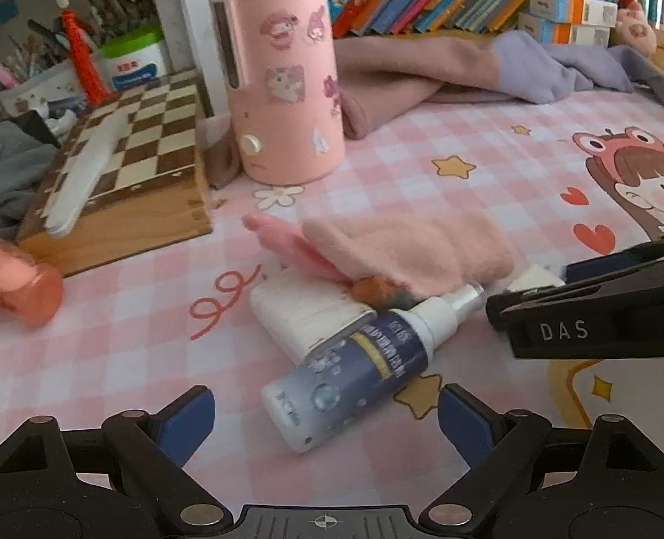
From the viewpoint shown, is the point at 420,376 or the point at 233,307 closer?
the point at 420,376

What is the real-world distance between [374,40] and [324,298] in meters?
0.316

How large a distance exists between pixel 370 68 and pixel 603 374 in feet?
1.091

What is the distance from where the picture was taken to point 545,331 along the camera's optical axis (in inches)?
4.91

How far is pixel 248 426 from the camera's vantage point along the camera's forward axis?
0.186 metres

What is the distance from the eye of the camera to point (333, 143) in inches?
12.34

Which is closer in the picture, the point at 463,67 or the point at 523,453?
the point at 523,453

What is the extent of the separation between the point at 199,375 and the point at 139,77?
407mm

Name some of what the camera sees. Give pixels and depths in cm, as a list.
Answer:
- wooden chess box [127, 163]: 28.4 cm
- white tissue packet [302, 311]: 19.8 cm
- pink sticker-covered canister [281, 67]: 25.3 cm
- orange bottle [3, 266]: 21.7 cm
- pink checked mat [468, 170]: 31.7 cm

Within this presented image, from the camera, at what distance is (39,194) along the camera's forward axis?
27.5 centimetres

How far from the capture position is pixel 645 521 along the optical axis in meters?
0.045

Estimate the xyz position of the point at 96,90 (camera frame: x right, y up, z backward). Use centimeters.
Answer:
(-25.5, 19.7, -38.0)

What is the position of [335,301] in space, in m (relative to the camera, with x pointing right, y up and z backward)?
(0.002, -0.015, -0.201)

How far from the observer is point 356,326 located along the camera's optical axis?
0.190 meters

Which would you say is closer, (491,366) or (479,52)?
(491,366)

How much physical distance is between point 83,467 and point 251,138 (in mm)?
254

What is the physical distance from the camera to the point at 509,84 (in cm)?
38.5

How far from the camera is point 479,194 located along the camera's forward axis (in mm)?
294
